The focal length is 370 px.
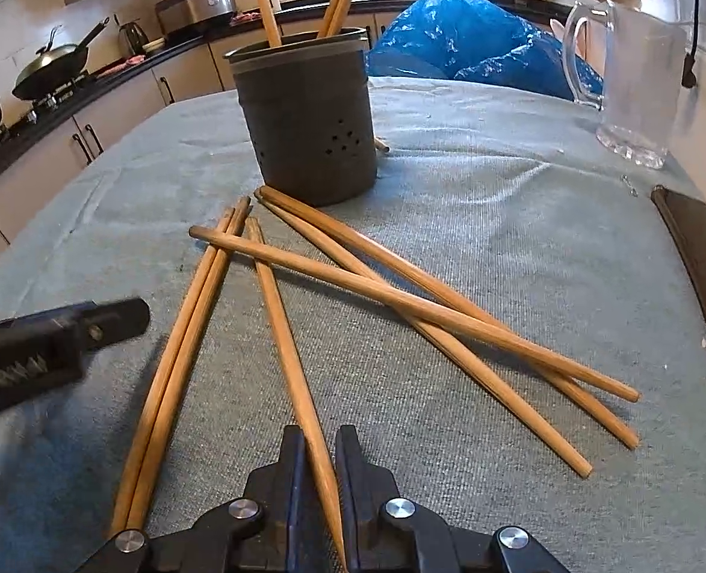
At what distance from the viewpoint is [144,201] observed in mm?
271

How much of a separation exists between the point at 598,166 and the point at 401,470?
0.928 ft

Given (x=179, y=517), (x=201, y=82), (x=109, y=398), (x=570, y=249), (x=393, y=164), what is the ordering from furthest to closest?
1. (x=201, y=82)
2. (x=393, y=164)
3. (x=570, y=249)
4. (x=109, y=398)
5. (x=179, y=517)

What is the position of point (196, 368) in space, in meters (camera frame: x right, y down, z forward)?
(-0.069, 0.035, 0.151)

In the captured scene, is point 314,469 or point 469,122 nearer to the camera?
point 314,469

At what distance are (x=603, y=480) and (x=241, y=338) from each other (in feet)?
0.536

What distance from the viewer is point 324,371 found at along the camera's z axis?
14.5 cm

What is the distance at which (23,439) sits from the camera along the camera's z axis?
127 millimetres

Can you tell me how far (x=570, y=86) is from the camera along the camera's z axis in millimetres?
288

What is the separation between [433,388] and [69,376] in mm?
124

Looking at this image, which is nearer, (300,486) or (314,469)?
(300,486)

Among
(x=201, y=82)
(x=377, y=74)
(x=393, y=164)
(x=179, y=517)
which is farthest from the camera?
(x=201, y=82)

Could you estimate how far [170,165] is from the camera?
0.315 m

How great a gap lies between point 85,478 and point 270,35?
0.270 metres

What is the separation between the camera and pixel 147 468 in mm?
114

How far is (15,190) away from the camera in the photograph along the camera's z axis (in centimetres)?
66.6

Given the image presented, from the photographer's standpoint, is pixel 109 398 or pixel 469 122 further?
pixel 469 122

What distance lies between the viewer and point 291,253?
0.180 meters

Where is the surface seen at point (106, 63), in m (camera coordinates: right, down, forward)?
(-1.143, -1.171, 1.276)

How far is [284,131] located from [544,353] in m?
0.167

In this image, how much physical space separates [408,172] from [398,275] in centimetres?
10.1

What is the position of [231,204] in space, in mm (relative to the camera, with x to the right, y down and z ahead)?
(-81, -58, 240)

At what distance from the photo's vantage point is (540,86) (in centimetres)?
42.5
